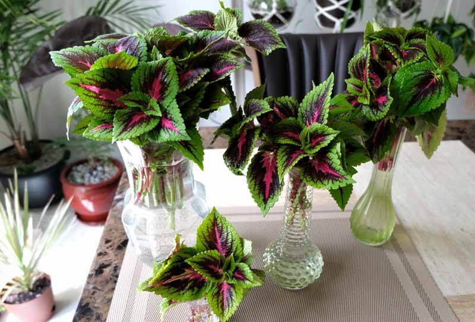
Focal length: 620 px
In terms of distance from the camera, does the clear glass vase at [160, 200] exceed the terracotta pot at [91, 194]?

Nope.

how far the green glass vase at [378, 200] from the chair backrest at [307, 63]
Answer in a sentence.

The estimated distance from the chair backrest at [307, 63] to the green glass vase at [378, 200] is 0.62 m.

What is the true 3D distance from the terracotta pot at [91, 194] to the spot at [333, 5]? Answer in a sentence.

The terracotta pot at [91, 194] and the spot at [333, 5] are 0.97 m apart.

